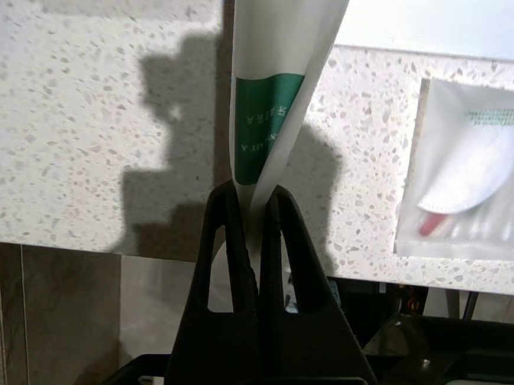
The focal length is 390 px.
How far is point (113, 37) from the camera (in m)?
0.20
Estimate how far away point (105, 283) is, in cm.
105.6
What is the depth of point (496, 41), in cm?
18.8
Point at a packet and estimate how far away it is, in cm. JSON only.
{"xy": [489, 126], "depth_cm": 18.6}
